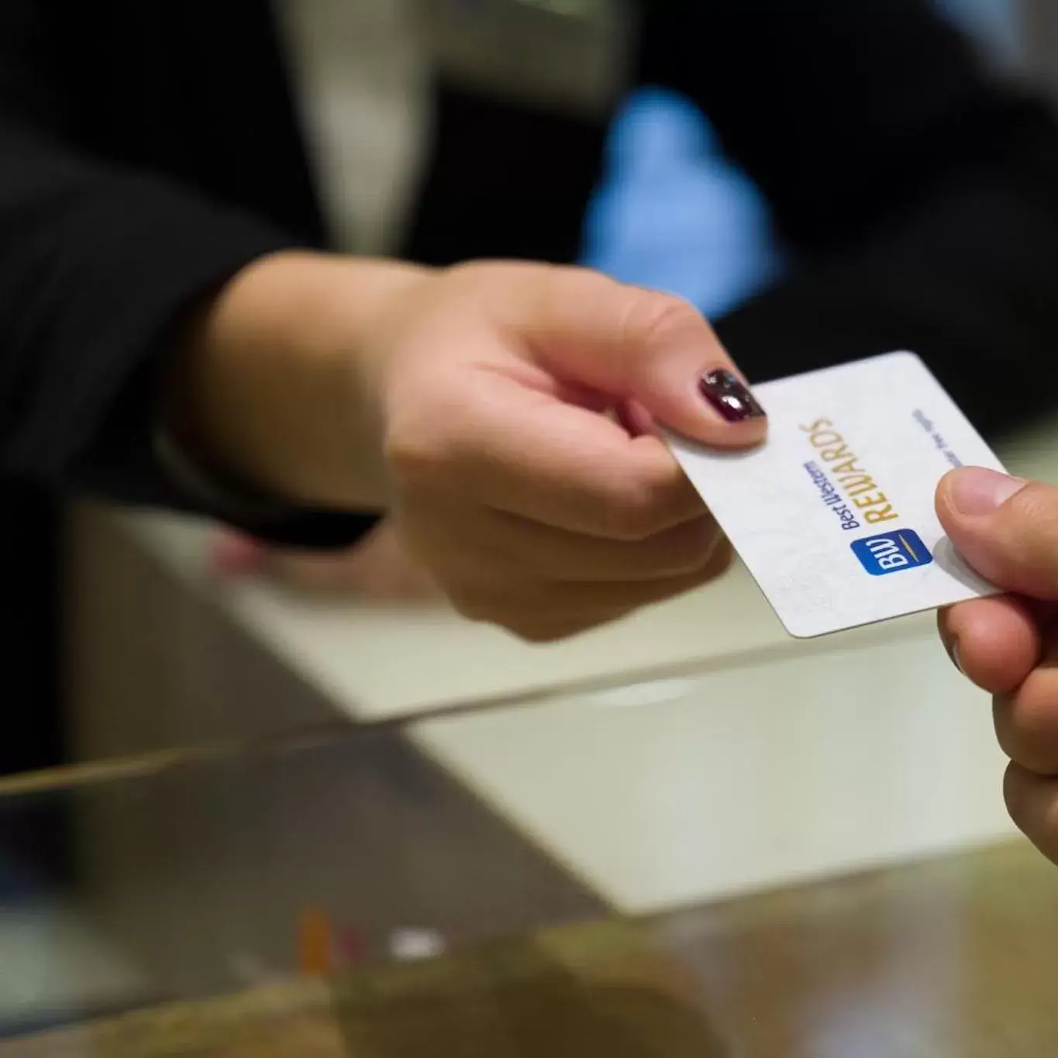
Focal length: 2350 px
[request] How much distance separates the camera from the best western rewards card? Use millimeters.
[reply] 525
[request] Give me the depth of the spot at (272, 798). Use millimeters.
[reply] 608
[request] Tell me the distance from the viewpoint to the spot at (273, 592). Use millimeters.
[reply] 772
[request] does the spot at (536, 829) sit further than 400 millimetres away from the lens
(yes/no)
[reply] yes
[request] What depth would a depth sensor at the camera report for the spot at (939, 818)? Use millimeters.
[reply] 640
